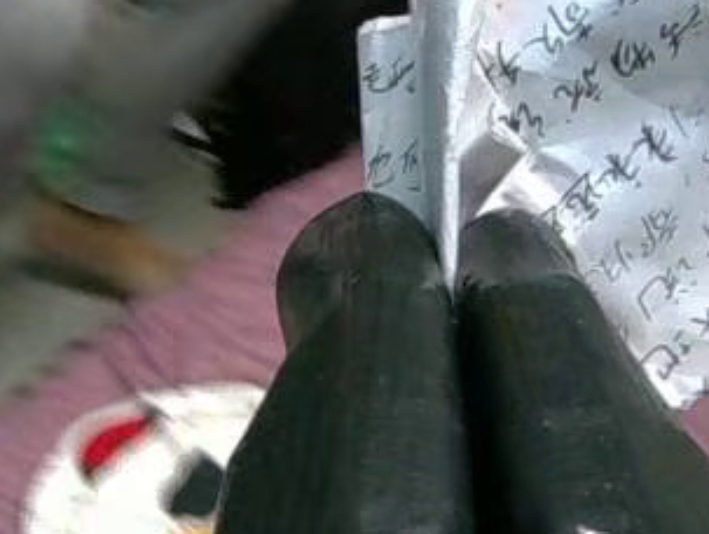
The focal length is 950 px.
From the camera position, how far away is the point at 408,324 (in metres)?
0.071

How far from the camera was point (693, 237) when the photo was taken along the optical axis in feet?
0.402

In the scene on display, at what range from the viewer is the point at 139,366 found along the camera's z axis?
21.27 inches

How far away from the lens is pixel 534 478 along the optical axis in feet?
0.204

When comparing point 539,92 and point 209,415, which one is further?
point 209,415

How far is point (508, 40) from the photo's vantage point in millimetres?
112

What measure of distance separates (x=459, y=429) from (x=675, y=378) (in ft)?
0.239

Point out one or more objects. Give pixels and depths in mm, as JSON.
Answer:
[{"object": "crumpled paper", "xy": [642, 167], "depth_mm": 118}]

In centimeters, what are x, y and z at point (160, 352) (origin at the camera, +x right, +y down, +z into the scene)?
(-11.1, 4.9, 55.1)

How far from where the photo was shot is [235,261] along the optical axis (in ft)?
2.053

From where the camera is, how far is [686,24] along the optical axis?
0.366 feet

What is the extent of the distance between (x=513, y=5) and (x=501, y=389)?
0.059 metres

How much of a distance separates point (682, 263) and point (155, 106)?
904 mm

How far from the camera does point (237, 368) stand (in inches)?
21.76

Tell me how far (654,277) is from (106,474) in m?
0.404

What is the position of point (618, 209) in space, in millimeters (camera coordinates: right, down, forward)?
(33, -7, 120)

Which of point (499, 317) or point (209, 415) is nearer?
point (499, 317)
